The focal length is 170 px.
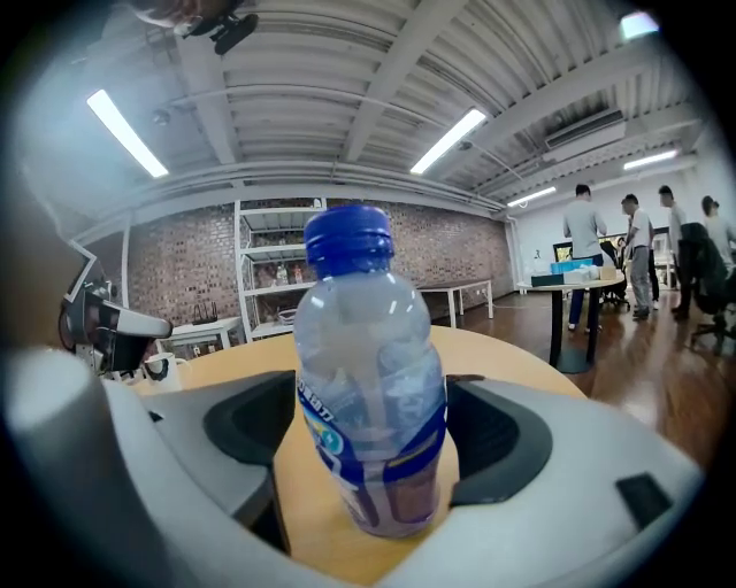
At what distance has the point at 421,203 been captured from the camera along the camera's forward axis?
3.13m

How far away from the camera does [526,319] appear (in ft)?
7.52

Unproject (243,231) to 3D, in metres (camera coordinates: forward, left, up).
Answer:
(1.959, 1.680, 0.803)

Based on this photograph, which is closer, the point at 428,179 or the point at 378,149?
the point at 378,149

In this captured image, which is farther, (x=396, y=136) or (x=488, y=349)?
(x=396, y=136)

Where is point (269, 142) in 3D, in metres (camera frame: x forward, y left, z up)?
(1.674, 1.301, 1.945)

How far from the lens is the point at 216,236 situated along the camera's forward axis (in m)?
1.88

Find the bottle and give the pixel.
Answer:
(372, 391)

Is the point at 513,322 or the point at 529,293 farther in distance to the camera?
the point at 529,293

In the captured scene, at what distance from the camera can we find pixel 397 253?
2.89 m

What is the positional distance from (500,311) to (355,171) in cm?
364.2

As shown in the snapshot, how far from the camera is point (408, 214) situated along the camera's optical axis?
9.940ft

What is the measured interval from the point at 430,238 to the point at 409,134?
184.3 cm

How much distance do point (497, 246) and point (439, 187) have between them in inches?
109.89

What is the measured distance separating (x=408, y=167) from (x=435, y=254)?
1709mm

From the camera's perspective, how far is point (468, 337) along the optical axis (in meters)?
0.38

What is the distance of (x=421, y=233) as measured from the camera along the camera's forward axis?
3119 mm

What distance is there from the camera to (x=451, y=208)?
3462 mm
